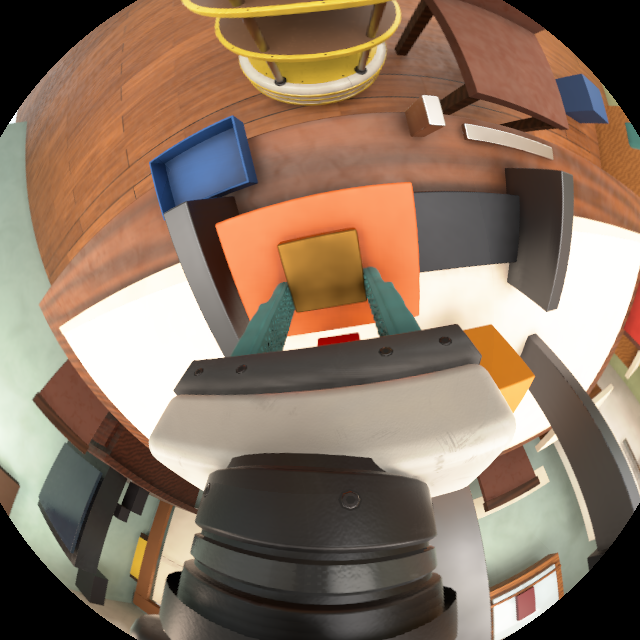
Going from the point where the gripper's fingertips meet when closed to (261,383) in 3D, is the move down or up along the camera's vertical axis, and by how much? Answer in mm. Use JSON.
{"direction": "down", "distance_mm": 47}

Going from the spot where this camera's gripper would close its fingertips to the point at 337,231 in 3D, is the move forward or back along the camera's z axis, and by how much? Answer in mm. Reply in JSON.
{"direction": "back", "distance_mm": 34}

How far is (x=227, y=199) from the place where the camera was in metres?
0.219

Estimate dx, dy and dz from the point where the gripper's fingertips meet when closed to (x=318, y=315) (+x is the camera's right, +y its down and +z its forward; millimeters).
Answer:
(-8, 23, 15)

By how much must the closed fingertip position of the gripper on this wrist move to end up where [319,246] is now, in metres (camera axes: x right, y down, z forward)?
(-0.007, -0.026, -0.029)

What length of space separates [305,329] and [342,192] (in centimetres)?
12.4

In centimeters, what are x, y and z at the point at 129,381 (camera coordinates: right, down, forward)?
(-53.6, 17.3, 44.6)

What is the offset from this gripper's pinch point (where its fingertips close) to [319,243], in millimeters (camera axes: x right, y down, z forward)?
(-7, -28, -30)

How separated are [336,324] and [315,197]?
11.1 centimetres

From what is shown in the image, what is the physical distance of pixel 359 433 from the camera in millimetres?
45

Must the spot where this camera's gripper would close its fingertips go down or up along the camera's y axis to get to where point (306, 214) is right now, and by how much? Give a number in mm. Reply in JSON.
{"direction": "up", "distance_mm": 52}

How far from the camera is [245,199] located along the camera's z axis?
0.241m

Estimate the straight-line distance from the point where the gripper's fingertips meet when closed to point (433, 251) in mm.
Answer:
153

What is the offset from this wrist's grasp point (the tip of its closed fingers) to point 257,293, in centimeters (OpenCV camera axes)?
(-6.2, 0.4, 0.6)

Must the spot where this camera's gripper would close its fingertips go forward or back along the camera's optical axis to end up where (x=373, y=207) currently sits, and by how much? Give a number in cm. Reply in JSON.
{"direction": "back", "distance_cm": 3.6}

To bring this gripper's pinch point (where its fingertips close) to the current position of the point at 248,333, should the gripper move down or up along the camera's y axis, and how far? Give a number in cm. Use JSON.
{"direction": "down", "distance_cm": 3.5}

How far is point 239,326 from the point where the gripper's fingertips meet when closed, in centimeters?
10.5

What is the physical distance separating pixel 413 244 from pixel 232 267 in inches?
5.97

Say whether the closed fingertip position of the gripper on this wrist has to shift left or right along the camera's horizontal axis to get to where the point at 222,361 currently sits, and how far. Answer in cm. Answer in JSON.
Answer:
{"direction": "left", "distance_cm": 4.6}

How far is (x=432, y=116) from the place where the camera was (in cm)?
13.2
